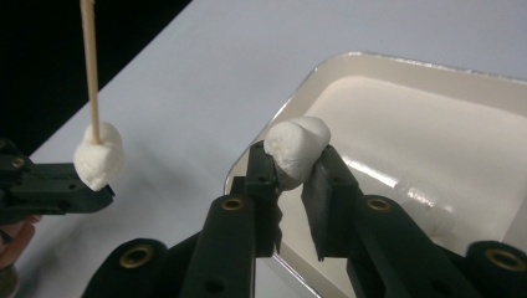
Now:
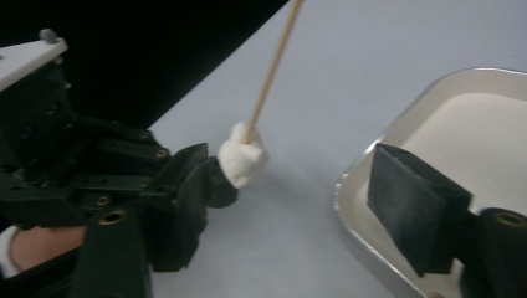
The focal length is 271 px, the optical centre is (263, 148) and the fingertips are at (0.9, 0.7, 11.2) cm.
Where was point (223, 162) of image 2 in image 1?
[76, 165]
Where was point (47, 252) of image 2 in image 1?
out of view
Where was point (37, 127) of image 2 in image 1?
out of view
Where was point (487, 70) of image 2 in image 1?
[357, 54]
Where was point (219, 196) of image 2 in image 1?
[84, 201]
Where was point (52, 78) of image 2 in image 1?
out of view
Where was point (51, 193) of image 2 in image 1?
out of view
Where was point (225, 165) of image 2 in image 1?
[77, 169]
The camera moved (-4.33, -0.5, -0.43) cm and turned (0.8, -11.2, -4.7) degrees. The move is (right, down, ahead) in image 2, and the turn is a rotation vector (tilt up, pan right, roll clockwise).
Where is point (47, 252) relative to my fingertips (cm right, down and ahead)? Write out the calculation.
In image 1: out of view, so can't triangulate
Depth by eye: about 16.8 cm
Right of the camera = (x - centre x) * depth / focal length = (47 - 263) * 16.8 / 271 = -13.4 cm
Down from the camera = (y - centre y) * depth / focal length = (252 - 148) * 16.8 / 271 = 6.4 cm
Offset = (right, down, depth) - fingertips = (-13.4, 6.4, 16.8) - (0.9, 0.7, 11.2) = (-14.3, 5.7, 5.6) cm
Is that point where the fingertips would close? no
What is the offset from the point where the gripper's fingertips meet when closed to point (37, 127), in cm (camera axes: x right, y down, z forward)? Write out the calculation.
In image 1: out of view, so can't triangulate
Depth by eye: about 13.5 cm
Right of the camera = (x - centre x) * depth / focal length = (37 - 263) * 13.5 / 271 = -11.3 cm
Down from the camera = (y - centre y) * depth / focal length = (127 - 148) * 13.5 / 271 = -1.0 cm
Offset = (right, down, depth) - fingertips = (-11.3, -1.0, 13.5) - (0.9, 0.7, 11.2) = (-12.2, -1.7, 2.3) cm
Is that point where the fingertips would close? no
